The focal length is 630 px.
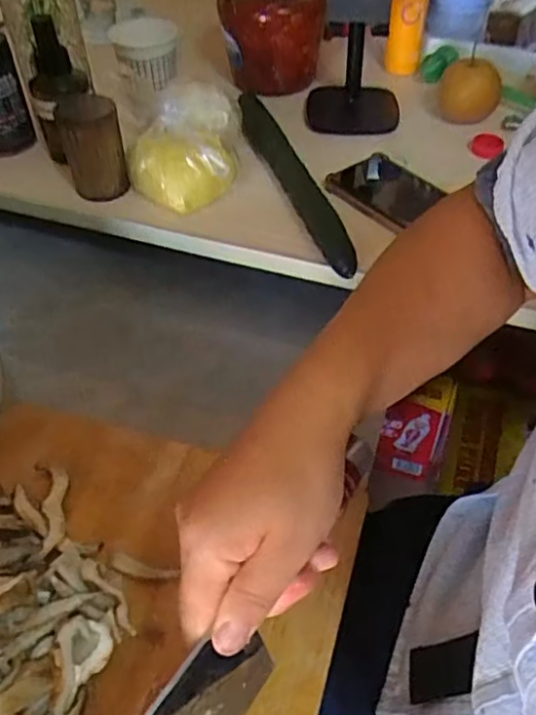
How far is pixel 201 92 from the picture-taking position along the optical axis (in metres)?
0.63

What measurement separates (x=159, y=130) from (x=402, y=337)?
0.38 metres

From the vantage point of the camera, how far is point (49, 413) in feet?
1.66

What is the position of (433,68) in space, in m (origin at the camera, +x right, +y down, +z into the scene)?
(0.202, -0.353, 0.771)

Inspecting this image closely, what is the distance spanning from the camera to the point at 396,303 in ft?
1.10

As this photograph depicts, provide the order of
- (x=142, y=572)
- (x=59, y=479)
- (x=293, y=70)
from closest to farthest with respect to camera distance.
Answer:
(x=142, y=572) → (x=59, y=479) → (x=293, y=70)

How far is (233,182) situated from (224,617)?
0.47 meters

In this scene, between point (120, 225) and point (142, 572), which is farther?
point (120, 225)

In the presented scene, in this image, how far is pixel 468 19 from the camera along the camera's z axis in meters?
0.85

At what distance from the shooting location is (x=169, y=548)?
42.1cm

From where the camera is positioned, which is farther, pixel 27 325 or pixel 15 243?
pixel 15 243

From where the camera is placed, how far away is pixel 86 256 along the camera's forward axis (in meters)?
0.67

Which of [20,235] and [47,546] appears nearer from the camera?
[47,546]

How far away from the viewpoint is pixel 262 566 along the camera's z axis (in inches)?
10.43

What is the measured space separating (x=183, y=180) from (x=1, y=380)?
239mm

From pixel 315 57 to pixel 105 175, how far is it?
0.31 metres

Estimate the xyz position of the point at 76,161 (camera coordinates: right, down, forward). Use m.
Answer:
(-0.186, -0.190, 0.630)

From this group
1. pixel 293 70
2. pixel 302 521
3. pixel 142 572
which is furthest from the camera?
pixel 293 70

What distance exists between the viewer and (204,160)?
1.915 feet

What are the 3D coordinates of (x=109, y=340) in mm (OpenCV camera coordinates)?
(-146, -15, 592)

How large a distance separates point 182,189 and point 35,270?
186 mm

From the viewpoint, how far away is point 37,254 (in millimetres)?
680

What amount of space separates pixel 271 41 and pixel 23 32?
0.851 feet
